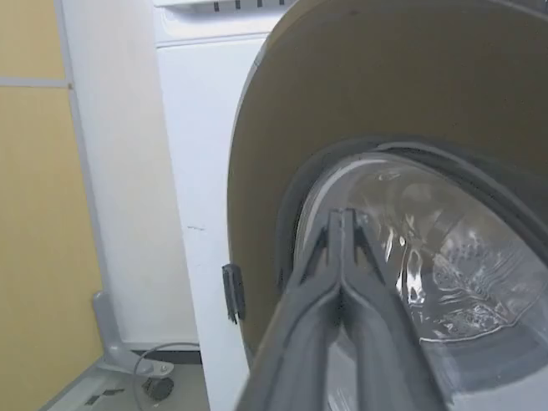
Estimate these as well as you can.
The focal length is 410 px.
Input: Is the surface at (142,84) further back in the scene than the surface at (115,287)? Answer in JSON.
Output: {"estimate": false}
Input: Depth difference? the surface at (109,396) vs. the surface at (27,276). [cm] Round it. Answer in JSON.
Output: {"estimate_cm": 16}
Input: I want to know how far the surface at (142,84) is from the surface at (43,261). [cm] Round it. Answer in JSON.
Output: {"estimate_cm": 45}
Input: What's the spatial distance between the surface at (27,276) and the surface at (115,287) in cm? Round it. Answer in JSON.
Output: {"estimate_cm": 25}
